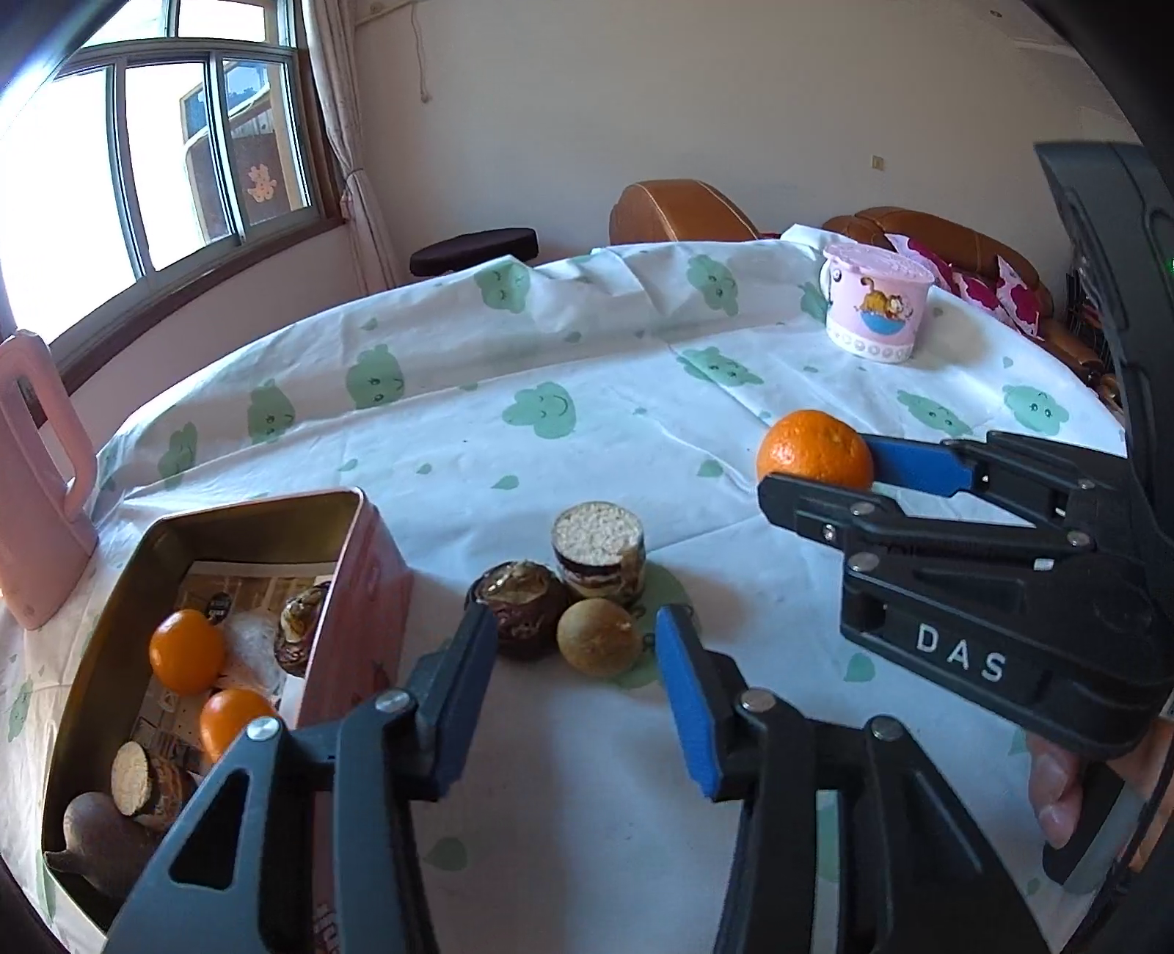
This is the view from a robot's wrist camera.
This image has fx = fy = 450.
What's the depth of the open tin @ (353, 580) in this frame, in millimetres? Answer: 131mm
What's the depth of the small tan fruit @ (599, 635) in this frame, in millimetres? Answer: 133mm
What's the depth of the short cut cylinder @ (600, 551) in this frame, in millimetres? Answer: 148mm
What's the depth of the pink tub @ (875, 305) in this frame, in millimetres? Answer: 270mm
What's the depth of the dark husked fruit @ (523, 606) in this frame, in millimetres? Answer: 144mm
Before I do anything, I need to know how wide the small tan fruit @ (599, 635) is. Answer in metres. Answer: 0.028m
